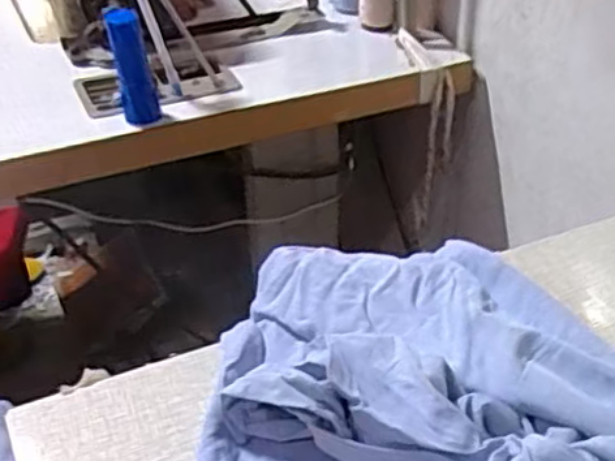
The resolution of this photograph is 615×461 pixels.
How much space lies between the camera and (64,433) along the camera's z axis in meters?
0.466

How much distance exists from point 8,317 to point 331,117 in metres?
1.086

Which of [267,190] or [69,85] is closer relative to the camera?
[69,85]

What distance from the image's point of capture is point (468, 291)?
50.7cm

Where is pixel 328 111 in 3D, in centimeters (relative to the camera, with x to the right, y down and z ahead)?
(2.5, -12.2, 83.8)

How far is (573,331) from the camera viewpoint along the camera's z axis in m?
0.499

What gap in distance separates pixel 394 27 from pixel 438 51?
71mm

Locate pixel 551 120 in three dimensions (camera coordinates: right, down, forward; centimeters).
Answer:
(24.5, -11.0, 77.7)

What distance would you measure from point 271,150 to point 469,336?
1.652 feet

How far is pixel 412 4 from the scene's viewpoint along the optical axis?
902 millimetres

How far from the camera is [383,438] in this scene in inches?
15.50

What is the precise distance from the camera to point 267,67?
0.864 m

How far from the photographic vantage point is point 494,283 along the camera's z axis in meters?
0.538

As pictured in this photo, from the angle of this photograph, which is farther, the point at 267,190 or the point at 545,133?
the point at 267,190

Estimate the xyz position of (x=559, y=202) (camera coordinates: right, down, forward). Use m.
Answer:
(0.259, -0.029, 0.787)

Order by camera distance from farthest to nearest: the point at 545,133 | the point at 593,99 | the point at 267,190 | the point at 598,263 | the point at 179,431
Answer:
the point at 267,190 → the point at 545,133 → the point at 593,99 → the point at 598,263 → the point at 179,431

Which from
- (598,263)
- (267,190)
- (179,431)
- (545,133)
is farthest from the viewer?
(267,190)

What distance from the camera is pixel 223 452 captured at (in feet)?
1.407

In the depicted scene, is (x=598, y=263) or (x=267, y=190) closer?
(x=598, y=263)

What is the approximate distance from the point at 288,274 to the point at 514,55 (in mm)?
404

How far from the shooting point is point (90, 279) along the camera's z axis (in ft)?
5.442

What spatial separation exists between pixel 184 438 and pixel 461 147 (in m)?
0.655

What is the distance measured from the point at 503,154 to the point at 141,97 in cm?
38.6
